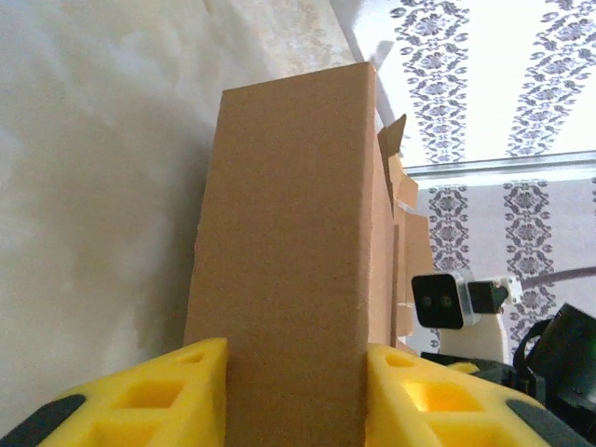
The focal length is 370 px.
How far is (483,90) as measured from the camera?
1.550ft

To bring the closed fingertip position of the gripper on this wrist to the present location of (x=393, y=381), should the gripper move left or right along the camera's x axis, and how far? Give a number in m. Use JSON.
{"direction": "right", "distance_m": 0.019}

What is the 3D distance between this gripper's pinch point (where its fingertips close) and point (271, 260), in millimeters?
26

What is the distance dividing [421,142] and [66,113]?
611 millimetres

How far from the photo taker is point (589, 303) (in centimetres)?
59.8

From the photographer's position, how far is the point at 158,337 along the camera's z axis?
118 mm

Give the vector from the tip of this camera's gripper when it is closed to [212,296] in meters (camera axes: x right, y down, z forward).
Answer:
(-0.022, -0.015, 0.006)

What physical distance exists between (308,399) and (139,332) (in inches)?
2.25

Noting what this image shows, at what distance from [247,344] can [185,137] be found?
78 mm

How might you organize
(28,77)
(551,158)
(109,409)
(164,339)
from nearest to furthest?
(109,409), (28,77), (164,339), (551,158)

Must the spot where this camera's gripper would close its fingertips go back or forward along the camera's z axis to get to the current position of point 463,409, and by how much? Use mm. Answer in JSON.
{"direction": "back", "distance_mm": 25}

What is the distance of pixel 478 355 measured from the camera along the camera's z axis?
10.21 inches

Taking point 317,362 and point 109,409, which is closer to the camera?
point 109,409

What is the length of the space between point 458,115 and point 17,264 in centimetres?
57.2

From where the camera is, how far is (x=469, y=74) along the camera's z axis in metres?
0.439

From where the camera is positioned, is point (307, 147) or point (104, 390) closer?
point (104, 390)

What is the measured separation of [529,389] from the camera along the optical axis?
21.9cm

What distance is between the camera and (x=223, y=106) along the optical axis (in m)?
0.116

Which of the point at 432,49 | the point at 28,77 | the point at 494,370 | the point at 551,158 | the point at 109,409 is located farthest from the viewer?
the point at 551,158

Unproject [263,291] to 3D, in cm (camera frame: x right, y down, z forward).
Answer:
(-0.7, 1.7, 9.5)

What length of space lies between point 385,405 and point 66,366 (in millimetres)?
76

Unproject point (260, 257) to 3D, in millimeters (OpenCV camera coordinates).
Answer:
(-8, 8, 98)

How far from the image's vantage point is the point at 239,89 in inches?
4.57

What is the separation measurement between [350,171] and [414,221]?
0.548 m

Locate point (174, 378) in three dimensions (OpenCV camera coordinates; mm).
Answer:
(-23, 30, 71)

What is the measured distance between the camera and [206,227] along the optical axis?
10.6 centimetres

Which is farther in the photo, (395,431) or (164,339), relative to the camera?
(164,339)
